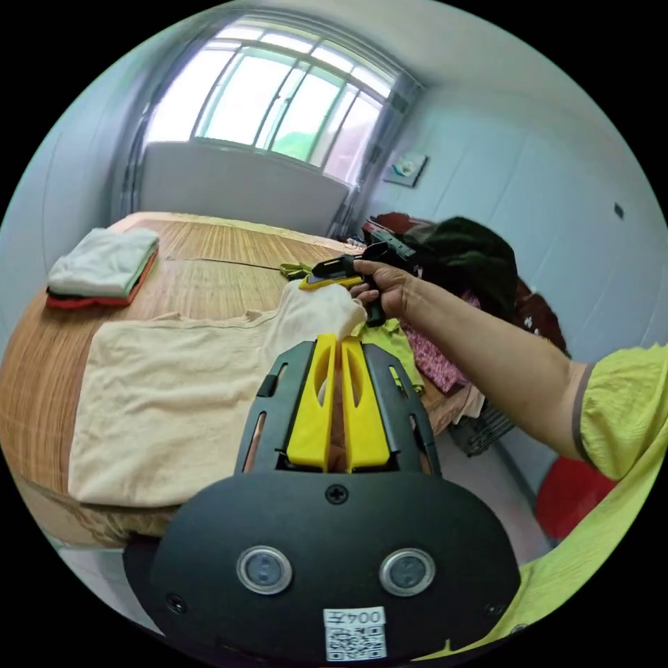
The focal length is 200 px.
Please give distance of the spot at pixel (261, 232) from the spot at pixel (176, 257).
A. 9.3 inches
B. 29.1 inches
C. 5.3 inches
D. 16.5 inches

B.

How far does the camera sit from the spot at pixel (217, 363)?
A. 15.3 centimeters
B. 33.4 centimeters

B.

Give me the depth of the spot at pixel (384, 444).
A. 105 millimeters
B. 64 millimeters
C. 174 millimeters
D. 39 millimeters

B.

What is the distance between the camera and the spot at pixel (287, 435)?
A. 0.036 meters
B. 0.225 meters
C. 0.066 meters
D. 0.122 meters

C.

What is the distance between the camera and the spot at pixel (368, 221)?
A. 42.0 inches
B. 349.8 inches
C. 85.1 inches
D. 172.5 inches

C.

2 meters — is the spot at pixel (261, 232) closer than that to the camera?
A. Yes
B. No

A.

